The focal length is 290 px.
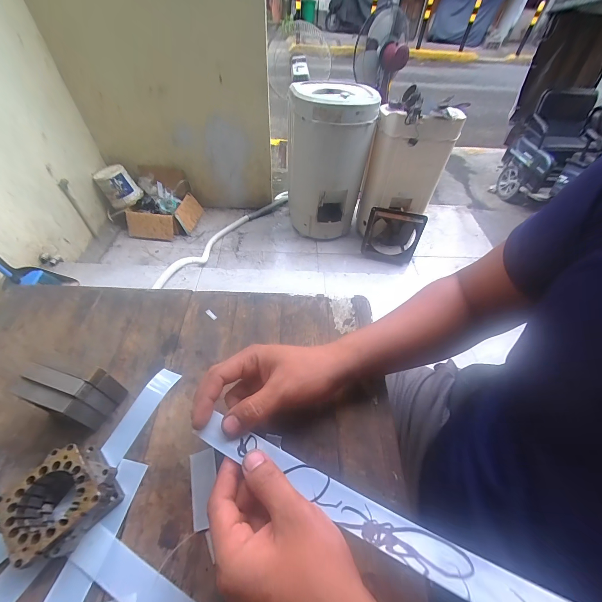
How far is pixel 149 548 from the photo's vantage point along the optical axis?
0.263 m

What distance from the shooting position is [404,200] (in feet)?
5.440

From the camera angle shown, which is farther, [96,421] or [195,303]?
[195,303]

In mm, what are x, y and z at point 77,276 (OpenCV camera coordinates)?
(-1065, -116, 1361)

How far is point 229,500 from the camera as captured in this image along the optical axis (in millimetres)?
221

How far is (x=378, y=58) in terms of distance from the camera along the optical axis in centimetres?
173.0

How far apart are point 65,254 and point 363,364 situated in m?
1.861

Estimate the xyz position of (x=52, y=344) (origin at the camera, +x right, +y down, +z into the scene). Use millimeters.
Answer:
(-335, 59, 386)

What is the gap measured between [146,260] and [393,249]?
1546mm

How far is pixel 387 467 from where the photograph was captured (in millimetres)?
313

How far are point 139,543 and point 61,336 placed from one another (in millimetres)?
283

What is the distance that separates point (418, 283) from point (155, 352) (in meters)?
1.498

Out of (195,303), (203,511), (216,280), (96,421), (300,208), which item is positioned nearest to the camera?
(203,511)

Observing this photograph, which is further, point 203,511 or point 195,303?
point 195,303

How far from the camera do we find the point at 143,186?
192.1 cm

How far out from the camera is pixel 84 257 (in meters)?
1.669

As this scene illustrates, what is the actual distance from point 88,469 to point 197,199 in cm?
204.8

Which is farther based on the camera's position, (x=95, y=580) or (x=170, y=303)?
(x=170, y=303)

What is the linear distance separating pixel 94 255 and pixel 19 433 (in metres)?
1.769

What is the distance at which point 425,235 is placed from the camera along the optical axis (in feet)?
6.486

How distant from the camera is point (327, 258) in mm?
1822

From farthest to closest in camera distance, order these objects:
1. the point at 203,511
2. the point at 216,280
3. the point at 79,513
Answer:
the point at 216,280, the point at 203,511, the point at 79,513

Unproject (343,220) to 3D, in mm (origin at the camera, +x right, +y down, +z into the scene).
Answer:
(271, -515, 1825)
